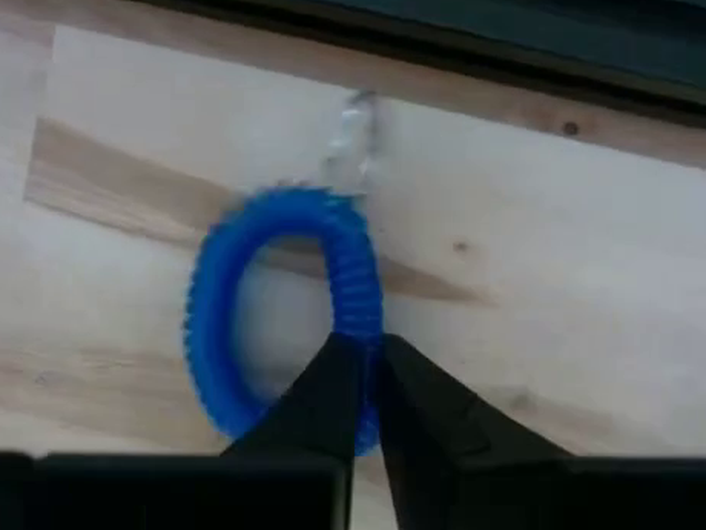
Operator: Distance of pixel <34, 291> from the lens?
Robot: 10.3cm.
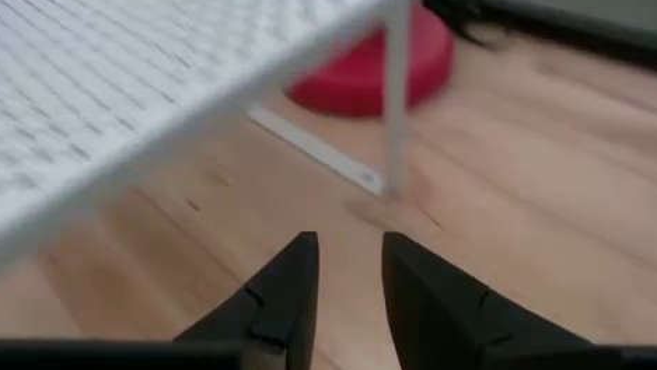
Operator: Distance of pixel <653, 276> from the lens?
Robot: 24.2cm.
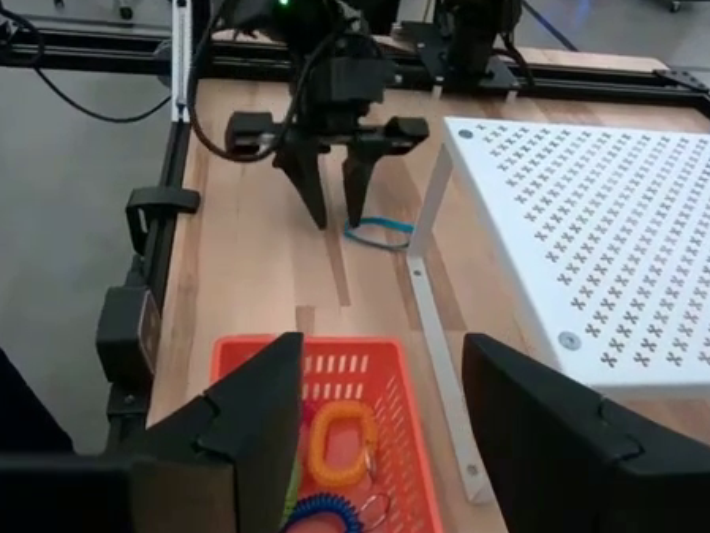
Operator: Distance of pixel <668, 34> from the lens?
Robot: 375.5cm.
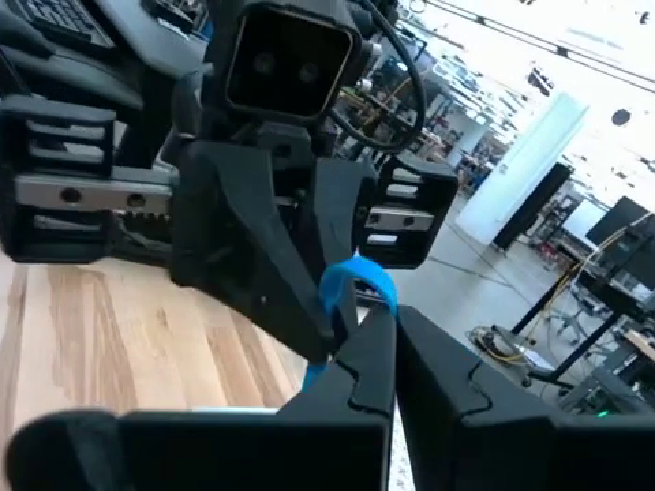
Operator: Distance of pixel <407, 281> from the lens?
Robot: 366.7cm.
